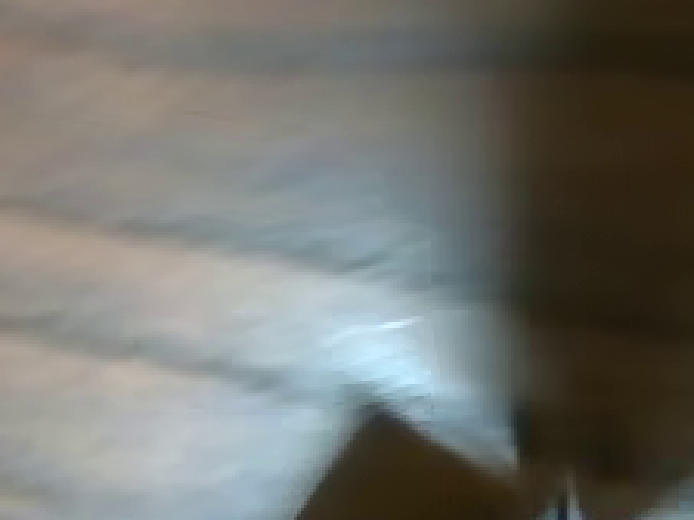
How far is the spot at pixel <333, 499> from where the picture was taken, in metres? A rough figure will do. Leave out the unit.
=> 0.11
Looking at this photo, what's the depth of the spot at pixel <534, 174>, in metres? A rough figure will do. Leave out the unit.
=> 0.09
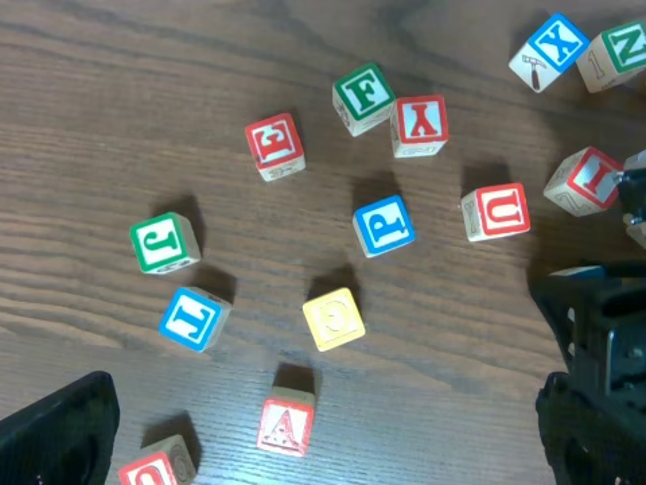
How far is the spot at pixel <444, 41> from where the picture was taken, in metres? A rough figure will do. Leave out the unit.
=> 0.31
Looking at this photo, what's the depth of the spot at pixel <70, 218>, in metres? A rough figure will do. Leave out the unit.
=> 0.30
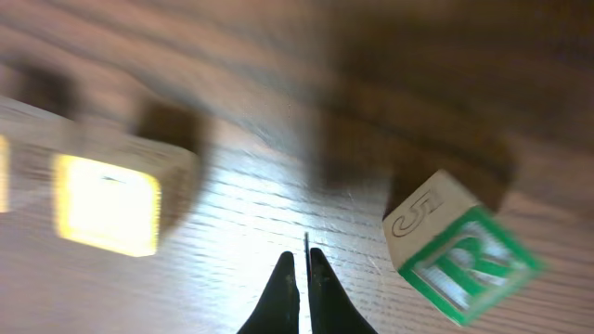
How far is the spot at pixel <571, 176> from where the picture was taken, in metres? A rough figure will do. Leave out the unit.
=> 0.10
Looking at this photo, what's the depth of the spot at pixel <210, 296>, in metres? A rough figure will do. Leave out the unit.
=> 0.14
